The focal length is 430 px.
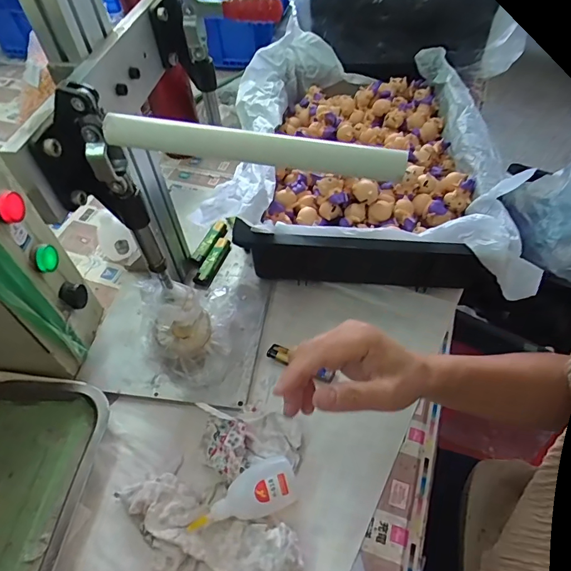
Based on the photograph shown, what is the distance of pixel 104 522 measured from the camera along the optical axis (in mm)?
410

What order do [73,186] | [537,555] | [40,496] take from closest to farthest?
[73,186] < [537,555] < [40,496]

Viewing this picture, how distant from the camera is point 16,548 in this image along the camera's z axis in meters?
0.391

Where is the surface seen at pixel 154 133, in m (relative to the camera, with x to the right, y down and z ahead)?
(-0.084, -0.098, 0.279)

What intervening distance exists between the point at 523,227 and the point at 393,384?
0.563 m

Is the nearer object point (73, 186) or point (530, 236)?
point (73, 186)

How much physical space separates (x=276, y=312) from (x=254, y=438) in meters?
0.163

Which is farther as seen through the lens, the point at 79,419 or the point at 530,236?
the point at 530,236

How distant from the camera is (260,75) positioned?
69.9 cm

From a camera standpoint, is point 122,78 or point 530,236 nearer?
point 122,78

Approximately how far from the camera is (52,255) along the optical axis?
43.6cm

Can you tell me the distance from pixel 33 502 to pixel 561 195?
2.796 feet

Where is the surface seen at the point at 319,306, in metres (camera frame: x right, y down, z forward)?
(0.044, 0.027, 0.551)

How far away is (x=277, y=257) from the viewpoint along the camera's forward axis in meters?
0.517

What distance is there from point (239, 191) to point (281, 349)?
0.186 metres

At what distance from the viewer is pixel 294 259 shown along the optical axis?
522mm

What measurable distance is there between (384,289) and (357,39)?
53.1 centimetres

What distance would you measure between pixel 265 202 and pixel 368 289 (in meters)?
0.177

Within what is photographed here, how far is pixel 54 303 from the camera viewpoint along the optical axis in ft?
1.483

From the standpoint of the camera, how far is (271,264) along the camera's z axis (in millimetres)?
534

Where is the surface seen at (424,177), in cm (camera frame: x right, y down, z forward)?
(17.4, -13.5, 54.3)

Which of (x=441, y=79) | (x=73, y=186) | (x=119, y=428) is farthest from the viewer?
(x=441, y=79)

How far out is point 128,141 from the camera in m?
0.284
